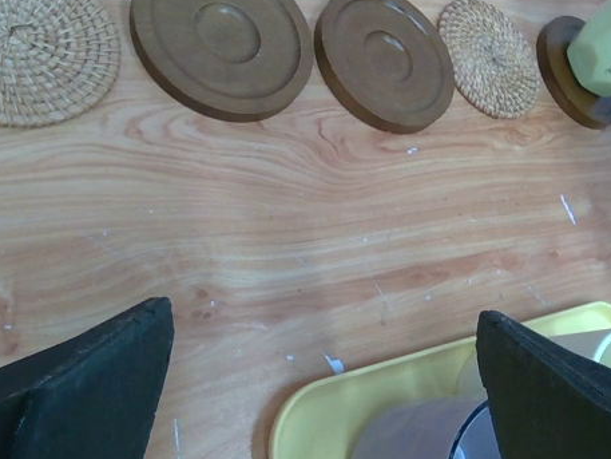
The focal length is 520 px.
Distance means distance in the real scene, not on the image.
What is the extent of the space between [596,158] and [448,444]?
0.35 metres

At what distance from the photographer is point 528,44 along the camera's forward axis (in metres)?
0.46

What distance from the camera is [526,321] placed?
34.3cm

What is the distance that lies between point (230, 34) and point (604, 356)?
0.28 meters

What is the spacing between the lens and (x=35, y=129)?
259mm

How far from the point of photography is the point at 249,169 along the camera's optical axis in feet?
0.99

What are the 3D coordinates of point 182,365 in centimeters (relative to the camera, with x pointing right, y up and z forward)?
(-6.0, -6.7, 25.5)

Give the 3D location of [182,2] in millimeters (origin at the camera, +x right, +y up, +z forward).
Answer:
(-70, 130, 306)

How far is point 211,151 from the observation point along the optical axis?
0.972 feet

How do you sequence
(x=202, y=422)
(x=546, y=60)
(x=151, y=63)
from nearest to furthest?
(x=202, y=422) < (x=151, y=63) < (x=546, y=60)

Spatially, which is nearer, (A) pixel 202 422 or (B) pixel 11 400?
(B) pixel 11 400

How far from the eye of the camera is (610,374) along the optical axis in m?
0.09

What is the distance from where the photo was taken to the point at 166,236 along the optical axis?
271mm

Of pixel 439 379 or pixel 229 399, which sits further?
pixel 439 379

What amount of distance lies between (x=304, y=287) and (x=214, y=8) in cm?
17.3

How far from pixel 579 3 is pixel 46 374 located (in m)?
0.59

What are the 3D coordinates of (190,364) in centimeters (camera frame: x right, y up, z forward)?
(-5.7, -6.7, 25.7)

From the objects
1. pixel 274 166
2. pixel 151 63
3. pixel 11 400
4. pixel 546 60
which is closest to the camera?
pixel 11 400

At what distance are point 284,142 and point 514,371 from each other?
0.748ft

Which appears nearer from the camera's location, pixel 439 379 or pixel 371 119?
pixel 439 379

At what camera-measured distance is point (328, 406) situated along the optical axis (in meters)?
0.28

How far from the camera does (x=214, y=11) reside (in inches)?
12.46

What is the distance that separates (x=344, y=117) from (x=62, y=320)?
0.21m
